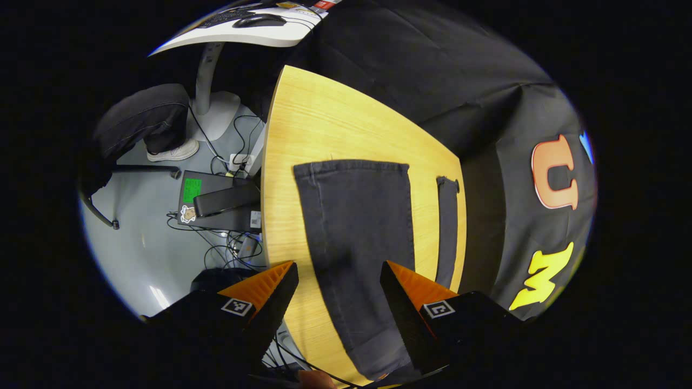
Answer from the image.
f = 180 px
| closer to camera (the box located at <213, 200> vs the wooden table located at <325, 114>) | The wooden table |
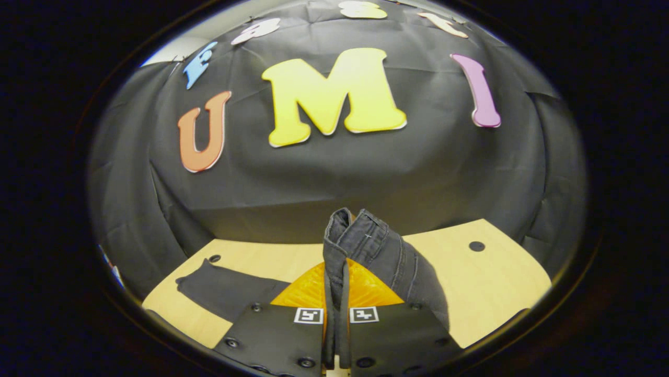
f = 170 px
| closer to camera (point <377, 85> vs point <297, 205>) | Point <377, 85> |
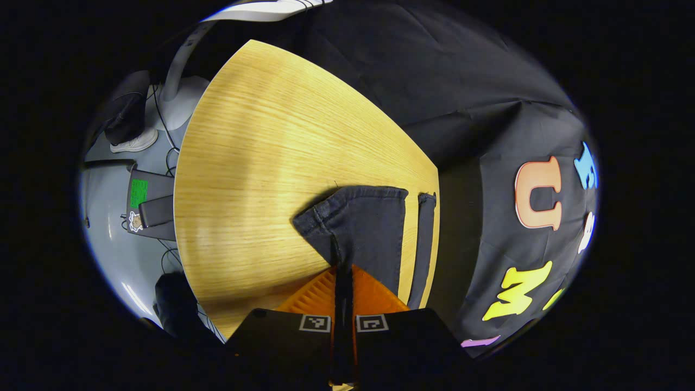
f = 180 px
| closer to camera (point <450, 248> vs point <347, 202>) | Point <347, 202> |
